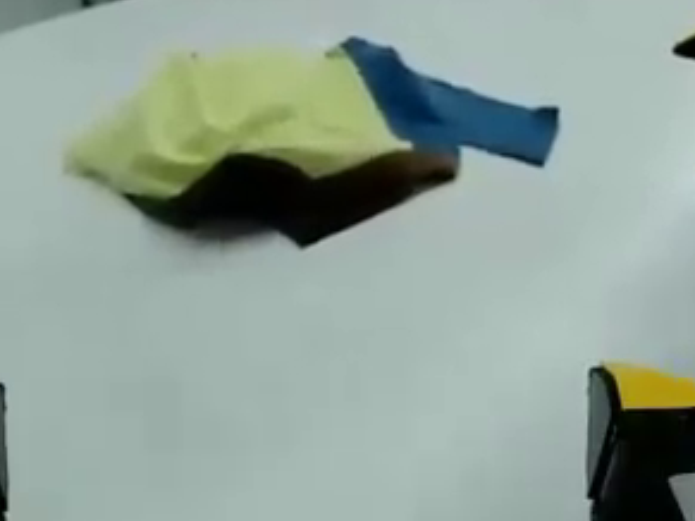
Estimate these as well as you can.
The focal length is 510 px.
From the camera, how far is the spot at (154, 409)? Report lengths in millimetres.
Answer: Somewhere near 214 millimetres.
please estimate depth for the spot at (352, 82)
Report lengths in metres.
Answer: About 0.44 metres from the camera.
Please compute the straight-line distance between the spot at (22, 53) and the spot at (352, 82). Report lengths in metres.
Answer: They're about 0.59 metres apart.
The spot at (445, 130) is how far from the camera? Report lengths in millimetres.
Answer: Somewhere near 401 millimetres.
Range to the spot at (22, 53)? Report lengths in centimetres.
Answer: 65 centimetres from the camera.
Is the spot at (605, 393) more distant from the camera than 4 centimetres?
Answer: Yes
